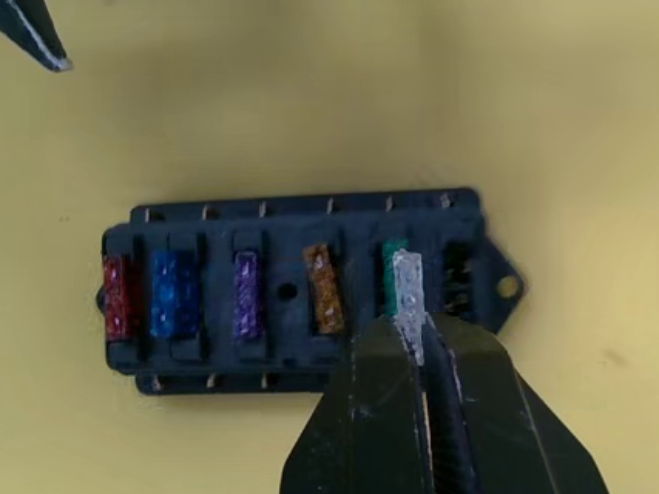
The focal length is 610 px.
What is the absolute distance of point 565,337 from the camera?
0.147m

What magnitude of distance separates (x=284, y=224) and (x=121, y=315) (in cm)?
4.4

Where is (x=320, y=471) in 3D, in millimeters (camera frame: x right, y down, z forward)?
(-1, 24, 63)

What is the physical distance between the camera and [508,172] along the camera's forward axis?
6.07 inches

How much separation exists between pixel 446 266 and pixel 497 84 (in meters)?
0.052

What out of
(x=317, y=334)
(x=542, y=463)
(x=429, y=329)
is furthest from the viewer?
(x=317, y=334)

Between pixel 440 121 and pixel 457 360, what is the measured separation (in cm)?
9.7

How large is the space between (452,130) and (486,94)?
0.013 meters

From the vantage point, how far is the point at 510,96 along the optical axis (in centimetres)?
15.7

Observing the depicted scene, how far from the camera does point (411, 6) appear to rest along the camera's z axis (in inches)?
6.46

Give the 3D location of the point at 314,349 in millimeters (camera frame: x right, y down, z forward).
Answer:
(-4, 24, 143)

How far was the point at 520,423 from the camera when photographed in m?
0.066

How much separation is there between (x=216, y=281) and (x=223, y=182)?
0.030 metres

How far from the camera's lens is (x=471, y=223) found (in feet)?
0.467

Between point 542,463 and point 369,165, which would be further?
point 369,165

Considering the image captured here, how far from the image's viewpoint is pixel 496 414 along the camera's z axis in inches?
2.64

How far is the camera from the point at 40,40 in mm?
115

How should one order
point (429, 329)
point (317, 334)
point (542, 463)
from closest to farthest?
point (542, 463) < point (429, 329) < point (317, 334)

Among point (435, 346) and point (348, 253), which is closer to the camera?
point (435, 346)

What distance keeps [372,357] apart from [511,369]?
18mm

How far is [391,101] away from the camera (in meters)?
0.162

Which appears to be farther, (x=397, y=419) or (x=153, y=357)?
(x=153, y=357)

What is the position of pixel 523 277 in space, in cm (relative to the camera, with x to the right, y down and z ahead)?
(4.9, 0.8, 15.0)
